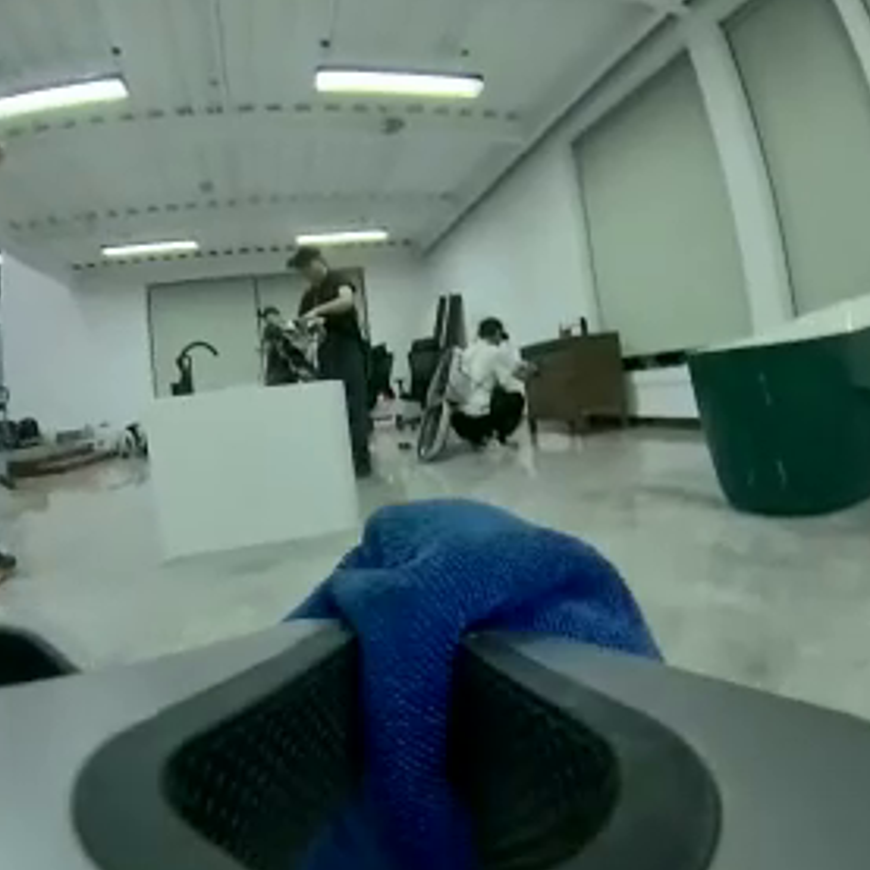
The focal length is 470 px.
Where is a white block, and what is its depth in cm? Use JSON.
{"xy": [255, 466], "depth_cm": 165.2}
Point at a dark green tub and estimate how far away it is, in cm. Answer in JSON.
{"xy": [833, 403], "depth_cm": 102.7}
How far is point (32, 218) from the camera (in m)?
4.33
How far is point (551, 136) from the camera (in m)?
3.99
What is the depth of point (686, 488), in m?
1.65
